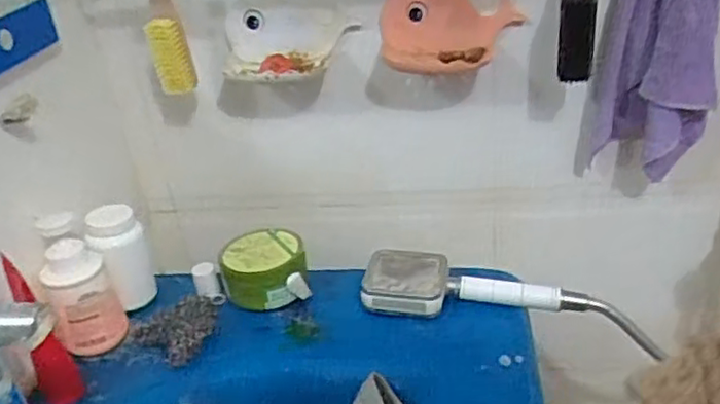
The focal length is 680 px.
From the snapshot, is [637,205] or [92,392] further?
[637,205]

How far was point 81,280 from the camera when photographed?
715mm

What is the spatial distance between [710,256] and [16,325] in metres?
0.799

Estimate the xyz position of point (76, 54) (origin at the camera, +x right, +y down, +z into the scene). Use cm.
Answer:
(-31.5, -16.4, 77.6)

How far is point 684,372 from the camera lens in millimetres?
383

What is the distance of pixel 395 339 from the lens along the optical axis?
73.7 centimetres

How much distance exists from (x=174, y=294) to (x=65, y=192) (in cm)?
17.1

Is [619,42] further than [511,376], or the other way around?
[619,42]

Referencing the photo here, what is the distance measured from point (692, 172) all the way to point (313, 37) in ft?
1.603

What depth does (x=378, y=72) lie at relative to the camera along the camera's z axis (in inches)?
32.40

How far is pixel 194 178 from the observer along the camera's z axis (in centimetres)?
93.8

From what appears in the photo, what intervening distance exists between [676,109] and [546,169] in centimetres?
17.1

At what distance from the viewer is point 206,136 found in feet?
2.980

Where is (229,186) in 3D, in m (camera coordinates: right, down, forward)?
(-0.178, -0.021, 0.944)

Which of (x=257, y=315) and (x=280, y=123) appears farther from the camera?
(x=280, y=123)

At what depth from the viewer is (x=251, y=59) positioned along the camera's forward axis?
837mm

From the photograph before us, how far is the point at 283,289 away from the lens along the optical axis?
0.785m

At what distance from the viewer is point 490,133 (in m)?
0.840

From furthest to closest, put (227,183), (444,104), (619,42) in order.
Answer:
1. (227,183)
2. (444,104)
3. (619,42)

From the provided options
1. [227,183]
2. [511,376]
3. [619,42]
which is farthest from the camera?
[227,183]

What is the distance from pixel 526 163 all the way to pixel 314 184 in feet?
0.906

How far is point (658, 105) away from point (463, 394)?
373 mm

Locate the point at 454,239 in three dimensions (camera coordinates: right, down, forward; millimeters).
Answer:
(125, 49, 903)
